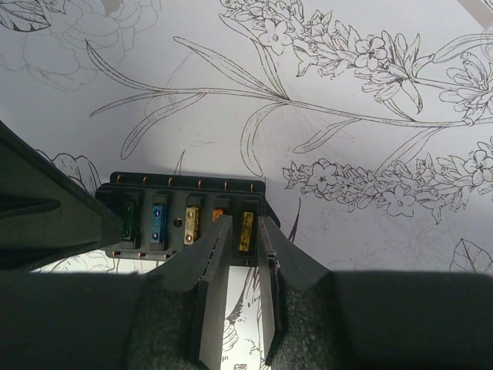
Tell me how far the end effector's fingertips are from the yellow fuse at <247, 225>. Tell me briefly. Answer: The yellow fuse at <247, 225> sits 1.6 centimeters from the gripper's fingertips.
